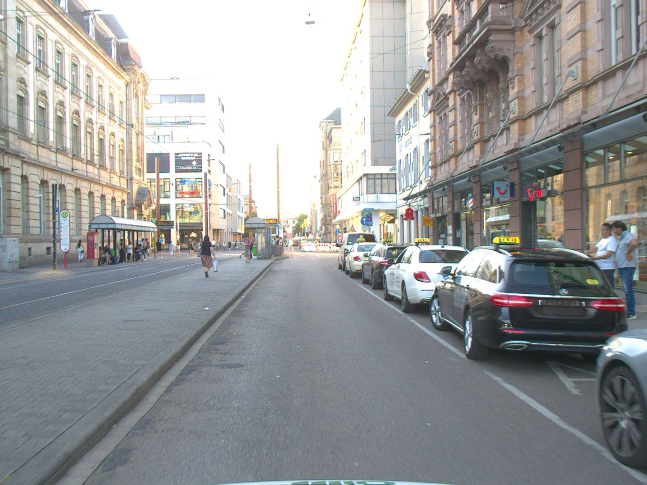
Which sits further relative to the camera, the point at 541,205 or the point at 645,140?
the point at 541,205

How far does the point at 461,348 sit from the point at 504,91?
15.1 metres

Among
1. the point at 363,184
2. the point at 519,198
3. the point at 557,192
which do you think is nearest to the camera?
the point at 557,192

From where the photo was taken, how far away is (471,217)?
1110 inches

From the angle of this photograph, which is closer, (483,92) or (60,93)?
(483,92)

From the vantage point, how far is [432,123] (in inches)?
1347

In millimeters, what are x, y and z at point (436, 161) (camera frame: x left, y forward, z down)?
(-5879, 34157, -4037)

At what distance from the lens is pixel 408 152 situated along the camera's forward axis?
139 feet

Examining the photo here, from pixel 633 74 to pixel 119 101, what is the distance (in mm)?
55608

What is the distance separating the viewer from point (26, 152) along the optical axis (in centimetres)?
4016

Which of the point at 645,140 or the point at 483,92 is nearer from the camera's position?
the point at 645,140

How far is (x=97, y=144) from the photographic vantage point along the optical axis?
182 ft

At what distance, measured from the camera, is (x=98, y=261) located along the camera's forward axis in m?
39.6

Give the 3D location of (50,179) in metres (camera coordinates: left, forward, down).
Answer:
(18.66, 44.19, -4.11)

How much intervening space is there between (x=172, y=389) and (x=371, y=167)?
5550 centimetres

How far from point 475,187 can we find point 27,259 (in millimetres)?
26433

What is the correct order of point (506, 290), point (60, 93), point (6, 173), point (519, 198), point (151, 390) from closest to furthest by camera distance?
point (151, 390) → point (506, 290) → point (519, 198) → point (6, 173) → point (60, 93)

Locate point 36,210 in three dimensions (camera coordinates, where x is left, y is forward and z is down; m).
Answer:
(18.50, 41.62, -1.96)

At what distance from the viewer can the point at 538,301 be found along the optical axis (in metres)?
7.91

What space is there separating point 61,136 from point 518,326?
4558 cm

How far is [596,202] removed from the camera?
53.9 feet

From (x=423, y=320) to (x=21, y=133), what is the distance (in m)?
35.1

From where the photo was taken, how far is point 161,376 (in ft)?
23.4
